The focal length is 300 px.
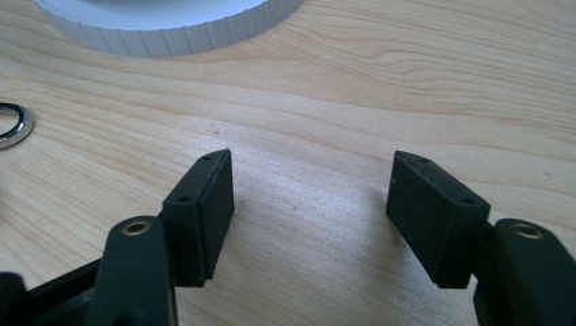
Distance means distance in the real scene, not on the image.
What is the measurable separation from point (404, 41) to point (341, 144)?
0.074 m

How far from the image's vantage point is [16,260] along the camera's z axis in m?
0.098

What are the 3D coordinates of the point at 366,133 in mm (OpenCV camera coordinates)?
(33, -12, 123)

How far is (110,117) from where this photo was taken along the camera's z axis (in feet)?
0.415

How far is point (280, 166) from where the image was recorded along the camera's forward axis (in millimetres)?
115

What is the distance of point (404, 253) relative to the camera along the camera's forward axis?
10.0 centimetres

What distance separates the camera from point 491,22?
16.0 cm

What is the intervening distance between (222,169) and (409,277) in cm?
7.0

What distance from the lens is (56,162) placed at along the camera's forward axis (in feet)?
0.379

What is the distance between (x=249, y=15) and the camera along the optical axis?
0.142 metres

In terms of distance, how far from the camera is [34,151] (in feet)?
0.387

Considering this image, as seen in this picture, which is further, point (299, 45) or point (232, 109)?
point (299, 45)

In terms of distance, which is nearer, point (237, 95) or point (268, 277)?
point (268, 277)

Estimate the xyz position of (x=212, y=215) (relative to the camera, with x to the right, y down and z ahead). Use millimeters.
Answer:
(-19, 13, 73)

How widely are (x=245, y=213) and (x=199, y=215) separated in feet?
0.135

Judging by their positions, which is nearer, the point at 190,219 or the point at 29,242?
the point at 190,219

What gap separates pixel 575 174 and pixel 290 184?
11.2 cm
